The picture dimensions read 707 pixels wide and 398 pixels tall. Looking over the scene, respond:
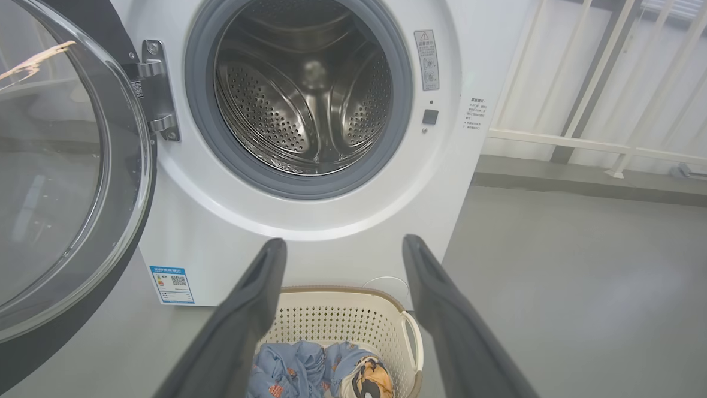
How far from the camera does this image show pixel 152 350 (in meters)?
0.544

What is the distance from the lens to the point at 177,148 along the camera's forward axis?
1.482ft

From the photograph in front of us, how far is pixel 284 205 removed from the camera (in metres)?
0.522

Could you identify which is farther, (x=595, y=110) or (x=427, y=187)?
(x=595, y=110)

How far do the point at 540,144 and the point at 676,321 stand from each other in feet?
3.166

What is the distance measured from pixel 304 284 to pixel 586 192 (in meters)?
1.404

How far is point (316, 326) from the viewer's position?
0.582 m

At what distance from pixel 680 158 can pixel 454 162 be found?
1.622 meters

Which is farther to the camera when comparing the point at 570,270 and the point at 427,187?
the point at 570,270

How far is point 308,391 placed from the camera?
1.591 feet

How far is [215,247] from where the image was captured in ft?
1.757

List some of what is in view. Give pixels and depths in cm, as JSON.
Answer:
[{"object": "white railing", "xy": [598, 145], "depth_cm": 136.9}]

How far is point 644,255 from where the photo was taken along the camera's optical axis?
3.207ft

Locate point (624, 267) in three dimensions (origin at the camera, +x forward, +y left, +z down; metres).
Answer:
(0.914, -0.848, 0.214)

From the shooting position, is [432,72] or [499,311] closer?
[432,72]

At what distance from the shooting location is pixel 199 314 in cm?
61.9

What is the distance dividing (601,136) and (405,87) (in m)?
1.434

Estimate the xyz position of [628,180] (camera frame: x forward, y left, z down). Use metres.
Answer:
(1.370, -1.299, -0.089)
